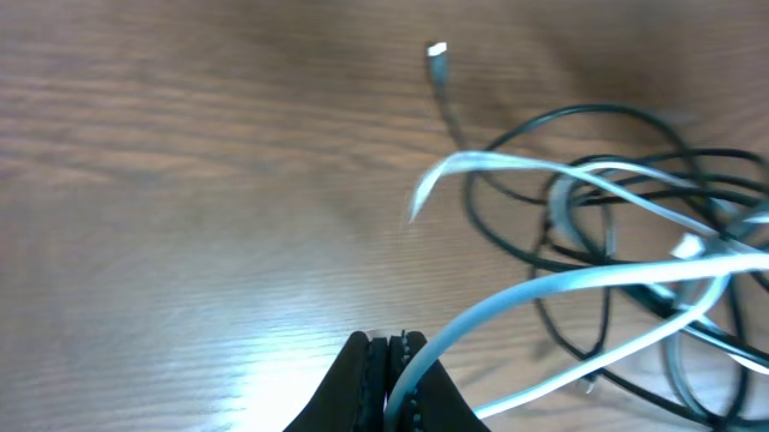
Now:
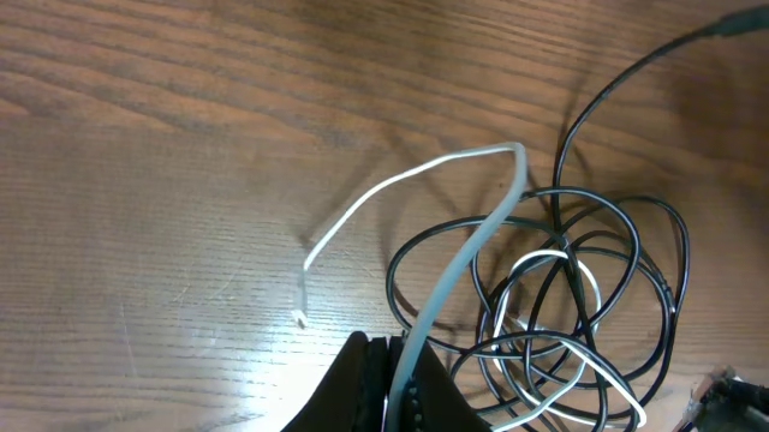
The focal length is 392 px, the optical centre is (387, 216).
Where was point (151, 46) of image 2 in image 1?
[88, 113]
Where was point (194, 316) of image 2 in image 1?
[152, 343]
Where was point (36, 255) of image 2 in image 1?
out of view
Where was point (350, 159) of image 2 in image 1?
[275, 184]
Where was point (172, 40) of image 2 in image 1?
[106, 106]
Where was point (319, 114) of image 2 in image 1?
[242, 151]
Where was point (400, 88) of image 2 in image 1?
[310, 120]
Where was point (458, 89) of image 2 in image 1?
[359, 114]
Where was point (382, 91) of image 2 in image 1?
[294, 125]
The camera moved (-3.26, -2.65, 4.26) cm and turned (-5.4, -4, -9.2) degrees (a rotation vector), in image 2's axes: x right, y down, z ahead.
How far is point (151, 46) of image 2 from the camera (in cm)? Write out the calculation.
Match in image 1: (88, 113)
Lens distortion: small
Corrected for the turn = (88, 113) rotated by (5.4, 4, 9.2) degrees = (142, 34)
Disparity in y = 34 - 46 = -12 px
Pixels from centre = 34 - 216 = -182 px
Depth = (focal length * move down - pixels from centre * move ahead) / disparity = (392 * (-2.65) - (-182) * 4.26) / (-12) = (-1038.8 - (-775.32)) / (-12) = -263.48 / (-12) = 22.0 cm
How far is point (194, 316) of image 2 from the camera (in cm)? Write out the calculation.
Match in image 1: (152, 343)
Lens distortion: small
Corrected for the turn = (152, 343) rotated by (5.4, 4, 9.2) degrees = (179, 265)
Disparity in y = 265 - 316 = -51 px
Pixels from centre = 265 - 216 = 49 px
Depth = (focal length * move down - pixels from centre * move ahead) / disparity = (392 * (-2.65) - 49 * 4.26) / (-51) = (-1038.8 - 208.74) / (-51) = -1247.54 / (-51) = 24.5 cm
